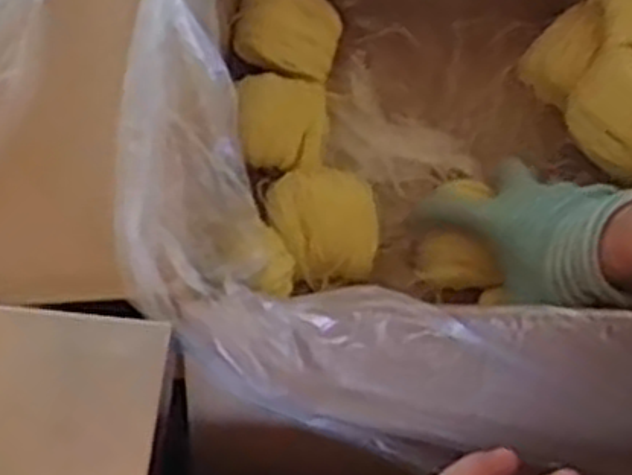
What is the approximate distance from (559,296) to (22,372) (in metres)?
0.28

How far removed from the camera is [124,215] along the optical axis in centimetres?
51.0

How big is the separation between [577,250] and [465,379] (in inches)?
3.51

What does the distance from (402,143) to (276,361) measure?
9.49 inches

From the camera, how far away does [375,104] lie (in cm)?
70.2

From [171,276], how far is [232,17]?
0.24 metres

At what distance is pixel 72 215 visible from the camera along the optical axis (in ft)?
1.74

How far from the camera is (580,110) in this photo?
0.65m

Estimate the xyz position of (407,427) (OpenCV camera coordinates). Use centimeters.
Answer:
(4.8, 9.9, 53.6)

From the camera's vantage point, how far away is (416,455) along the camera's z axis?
53.7 centimetres

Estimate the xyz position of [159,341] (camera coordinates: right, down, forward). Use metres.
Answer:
(-0.073, 0.049, 0.479)

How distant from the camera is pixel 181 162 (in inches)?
20.32

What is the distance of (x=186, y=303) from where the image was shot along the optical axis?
0.50m

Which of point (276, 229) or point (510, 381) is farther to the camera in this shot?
point (276, 229)

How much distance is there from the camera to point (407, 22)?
70.8 cm

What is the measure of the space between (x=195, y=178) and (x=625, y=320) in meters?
0.22

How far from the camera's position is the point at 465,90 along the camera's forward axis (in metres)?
0.71

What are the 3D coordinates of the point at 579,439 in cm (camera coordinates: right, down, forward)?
(14.1, 10.8, 55.0)

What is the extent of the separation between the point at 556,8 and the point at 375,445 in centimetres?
33.9
